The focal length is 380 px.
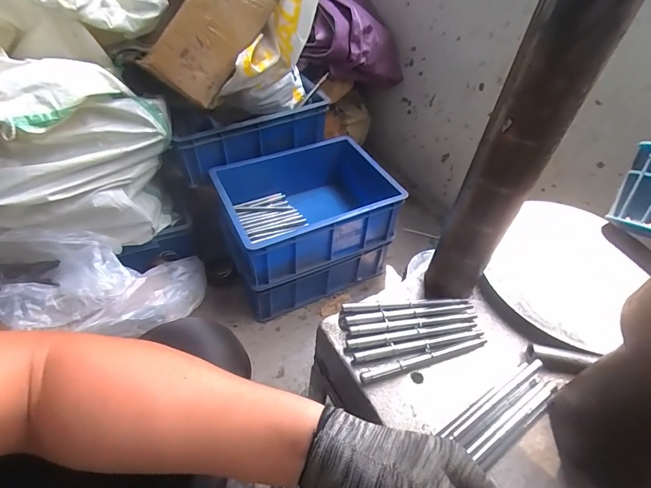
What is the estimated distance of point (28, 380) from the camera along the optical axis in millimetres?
284

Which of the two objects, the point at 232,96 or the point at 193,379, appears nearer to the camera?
the point at 193,379

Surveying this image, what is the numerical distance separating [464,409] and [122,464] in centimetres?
32.7

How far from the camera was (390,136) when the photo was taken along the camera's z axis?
1378mm

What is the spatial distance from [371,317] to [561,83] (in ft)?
0.990

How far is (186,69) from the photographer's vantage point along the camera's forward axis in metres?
0.741

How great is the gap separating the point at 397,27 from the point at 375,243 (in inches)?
27.63

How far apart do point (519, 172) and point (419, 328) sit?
207 mm

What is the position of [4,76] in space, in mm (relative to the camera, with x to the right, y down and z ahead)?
(-555, -289, 650)

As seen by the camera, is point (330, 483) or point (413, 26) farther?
point (413, 26)

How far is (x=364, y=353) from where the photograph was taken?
44.3 cm

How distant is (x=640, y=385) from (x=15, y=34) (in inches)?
44.03

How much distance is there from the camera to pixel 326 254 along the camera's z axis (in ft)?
2.950

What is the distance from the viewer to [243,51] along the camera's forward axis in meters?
0.748

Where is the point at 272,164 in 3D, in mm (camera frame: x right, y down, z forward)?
(-137, -204, 988)

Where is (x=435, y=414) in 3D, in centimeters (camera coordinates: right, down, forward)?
(11.6, 18.0, 40.7)

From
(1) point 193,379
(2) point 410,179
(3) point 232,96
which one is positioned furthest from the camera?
(2) point 410,179

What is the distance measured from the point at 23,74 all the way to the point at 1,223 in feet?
0.951

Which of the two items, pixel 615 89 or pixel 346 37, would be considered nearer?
pixel 615 89

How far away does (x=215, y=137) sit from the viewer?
0.882 m

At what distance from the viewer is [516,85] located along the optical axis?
0.322m

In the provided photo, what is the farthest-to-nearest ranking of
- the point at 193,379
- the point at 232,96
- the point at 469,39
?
1. the point at 469,39
2. the point at 232,96
3. the point at 193,379

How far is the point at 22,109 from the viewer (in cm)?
64.6
